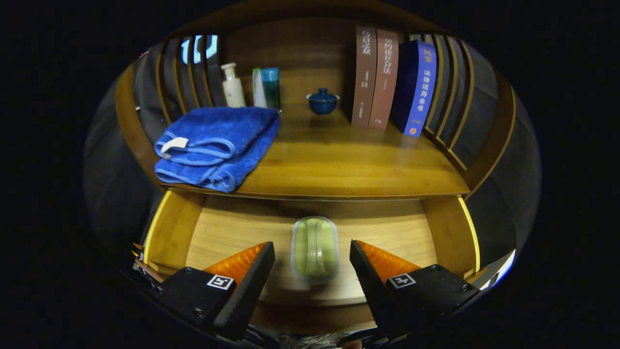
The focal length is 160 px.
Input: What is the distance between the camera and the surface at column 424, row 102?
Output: approximately 205 mm
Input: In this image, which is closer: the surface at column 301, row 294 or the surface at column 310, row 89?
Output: the surface at column 301, row 294
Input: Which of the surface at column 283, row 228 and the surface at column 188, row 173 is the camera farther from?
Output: the surface at column 283, row 228
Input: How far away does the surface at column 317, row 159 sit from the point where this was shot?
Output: approximately 218 mm
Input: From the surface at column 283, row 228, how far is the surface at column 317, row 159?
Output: approximately 144 mm
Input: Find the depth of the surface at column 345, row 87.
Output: approximately 351 mm
